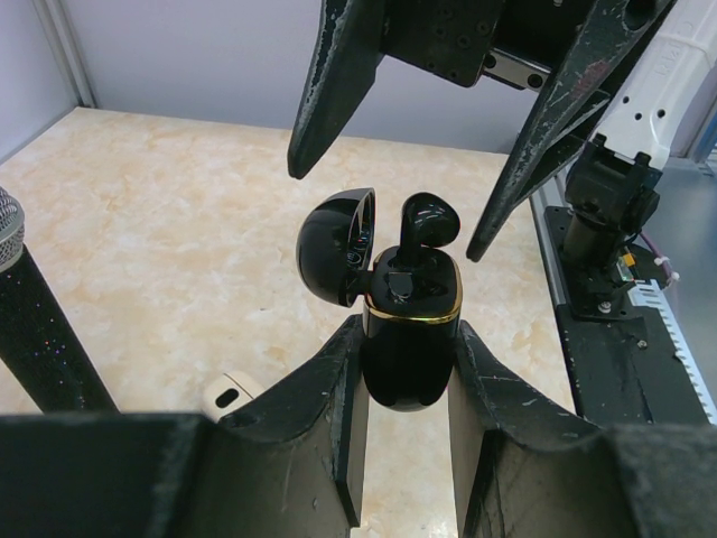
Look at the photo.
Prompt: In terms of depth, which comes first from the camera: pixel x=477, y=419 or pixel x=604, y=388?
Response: Pixel x=477, y=419.

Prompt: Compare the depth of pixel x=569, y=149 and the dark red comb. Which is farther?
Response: I don't see a dark red comb.

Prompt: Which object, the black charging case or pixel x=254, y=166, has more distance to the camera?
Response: Pixel x=254, y=166.

